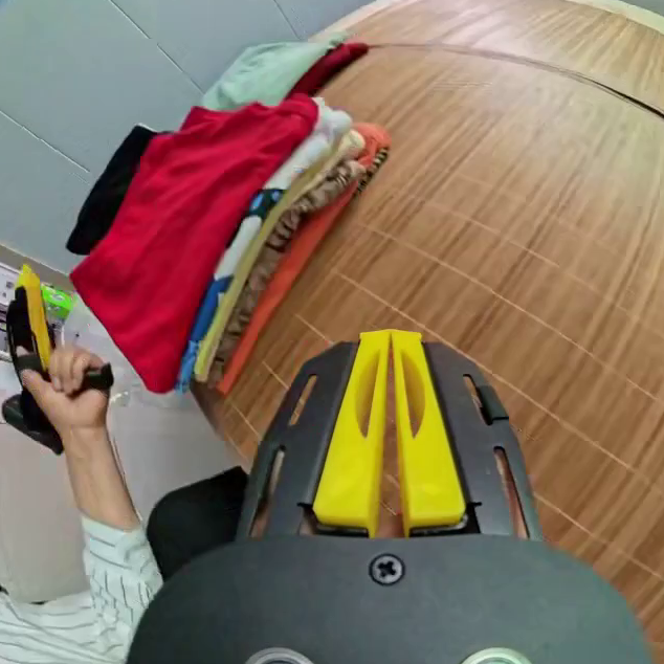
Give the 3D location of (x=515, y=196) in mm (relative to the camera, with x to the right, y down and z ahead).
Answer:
(198, -157, 263)

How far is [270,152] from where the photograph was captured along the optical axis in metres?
0.28

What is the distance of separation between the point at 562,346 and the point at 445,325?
0.375 ft

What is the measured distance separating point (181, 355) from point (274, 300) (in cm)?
12.9

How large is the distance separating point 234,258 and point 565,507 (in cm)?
39.2

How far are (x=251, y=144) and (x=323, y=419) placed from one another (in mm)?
331

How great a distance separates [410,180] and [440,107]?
0.17 m

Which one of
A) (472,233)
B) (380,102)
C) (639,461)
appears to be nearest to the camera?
(639,461)

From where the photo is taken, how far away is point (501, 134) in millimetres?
291

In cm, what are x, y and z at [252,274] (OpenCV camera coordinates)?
(-9.2, -6.5, 33.1)

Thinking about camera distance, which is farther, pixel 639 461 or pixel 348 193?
pixel 348 193

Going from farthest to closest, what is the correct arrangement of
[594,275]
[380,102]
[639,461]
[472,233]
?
[380,102] > [472,233] > [594,275] > [639,461]

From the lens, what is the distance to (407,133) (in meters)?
0.36

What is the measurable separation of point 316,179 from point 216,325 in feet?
0.64

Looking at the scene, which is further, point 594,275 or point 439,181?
point 439,181

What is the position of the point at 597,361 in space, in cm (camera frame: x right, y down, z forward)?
(23.2, 2.5, 18.5)

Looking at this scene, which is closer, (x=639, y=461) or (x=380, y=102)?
(x=639, y=461)

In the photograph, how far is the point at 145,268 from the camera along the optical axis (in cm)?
29.7

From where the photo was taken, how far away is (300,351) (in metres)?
0.34

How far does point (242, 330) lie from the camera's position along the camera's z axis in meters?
0.36

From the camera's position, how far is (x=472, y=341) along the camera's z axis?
0.25 m

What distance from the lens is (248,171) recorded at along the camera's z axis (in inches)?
11.15

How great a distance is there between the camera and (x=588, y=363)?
0.19 meters
